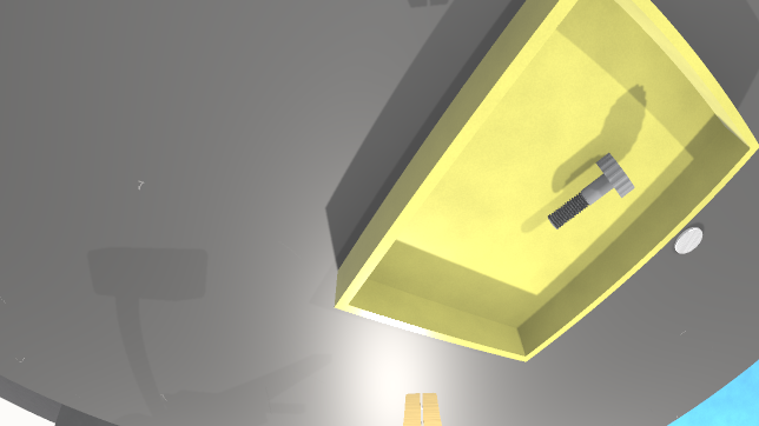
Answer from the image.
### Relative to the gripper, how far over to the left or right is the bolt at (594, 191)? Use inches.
Laterally, the bolt at (594, 191) lies away from the gripper tips by 3.0 inches right.

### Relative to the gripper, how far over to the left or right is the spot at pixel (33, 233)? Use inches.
Laterally, the spot at pixel (33, 233) lies away from the gripper tips by 9.2 inches left.

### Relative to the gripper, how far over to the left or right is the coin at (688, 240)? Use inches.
Laterally, the coin at (688, 240) lies away from the gripper tips by 6.4 inches right.

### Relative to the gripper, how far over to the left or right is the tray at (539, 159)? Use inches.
Laterally, the tray at (539, 159) lies away from the gripper tips by 2.0 inches right.

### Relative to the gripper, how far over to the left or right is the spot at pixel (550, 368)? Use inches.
Laterally, the spot at pixel (550, 368) lies away from the gripper tips by 4.0 inches right.

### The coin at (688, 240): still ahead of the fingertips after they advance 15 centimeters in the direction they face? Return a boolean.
False

